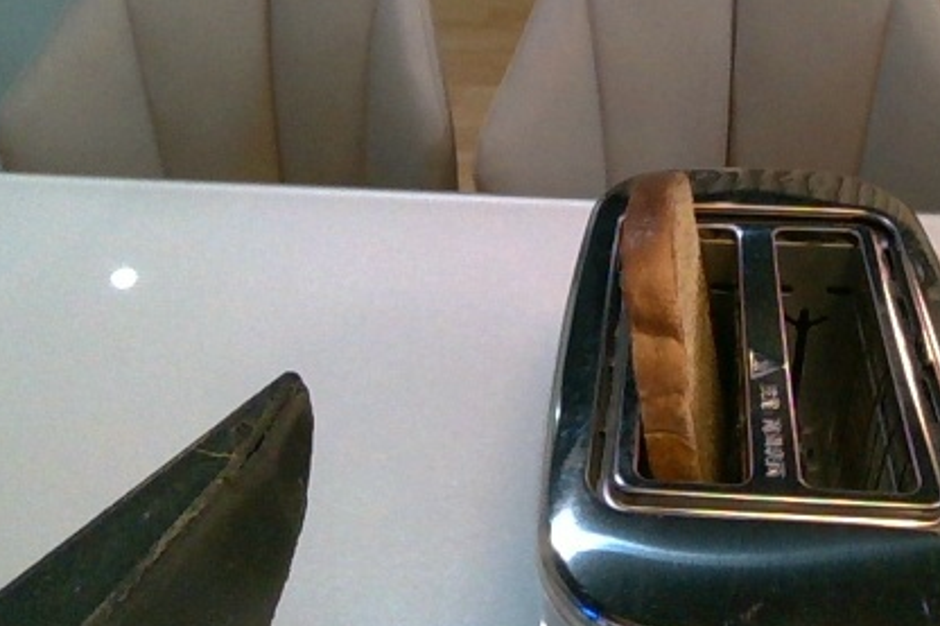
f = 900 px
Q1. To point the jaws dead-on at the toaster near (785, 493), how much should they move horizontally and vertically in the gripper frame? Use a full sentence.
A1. To face the toaster near (785, 493) head-on, the hand should translate 48 millimetres right and 147 millimetres down.

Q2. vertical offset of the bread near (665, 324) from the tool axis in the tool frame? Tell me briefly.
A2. Shift 116 millimetres down.

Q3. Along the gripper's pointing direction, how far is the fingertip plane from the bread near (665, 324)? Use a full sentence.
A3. Projected onto the approach axis, the distance from the fingertips to the bread near (665, 324) comes to 167 millimetres.

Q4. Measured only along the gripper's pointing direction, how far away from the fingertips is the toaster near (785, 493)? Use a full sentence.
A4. Ignoring sideways offset, the toaster near (785, 493) is ahead of the fingertips along the approach axis by 122 millimetres.

